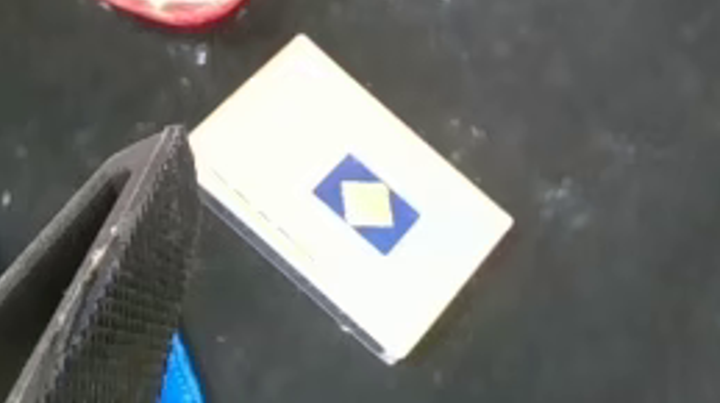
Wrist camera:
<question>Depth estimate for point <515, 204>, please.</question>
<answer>It's about 322 mm away.</answer>
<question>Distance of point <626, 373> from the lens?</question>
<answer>I'd estimate 310 mm.</answer>
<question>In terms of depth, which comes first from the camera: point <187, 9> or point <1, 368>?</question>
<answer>That's point <1, 368>.</answer>
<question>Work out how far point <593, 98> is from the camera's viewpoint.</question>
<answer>It's roughly 343 mm from the lens.</answer>
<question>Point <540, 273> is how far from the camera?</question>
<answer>Point <540, 273> sits about 316 mm away.</answer>
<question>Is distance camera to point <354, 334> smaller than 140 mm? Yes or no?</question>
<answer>no</answer>
